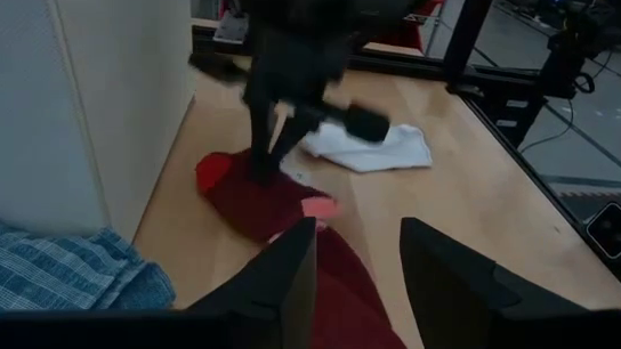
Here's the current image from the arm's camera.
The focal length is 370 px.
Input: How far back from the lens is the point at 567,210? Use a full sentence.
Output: The estimated depth of the point at 567,210 from the camera is 42.2 centimeters.
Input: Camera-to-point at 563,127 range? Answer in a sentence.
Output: The distance between the camera and the point at 563,127 comes out to 264.1 centimeters.
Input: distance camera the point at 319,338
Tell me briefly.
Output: The point at 319,338 sits 25.3 centimeters from the camera.
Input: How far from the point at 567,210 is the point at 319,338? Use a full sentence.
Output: The direct distance between the point at 319,338 and the point at 567,210 works out to 35.2 centimeters.
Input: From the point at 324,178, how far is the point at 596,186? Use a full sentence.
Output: In the real scene, the point at 324,178 and the point at 596,186 are separated by 231.5 centimeters, point to point.
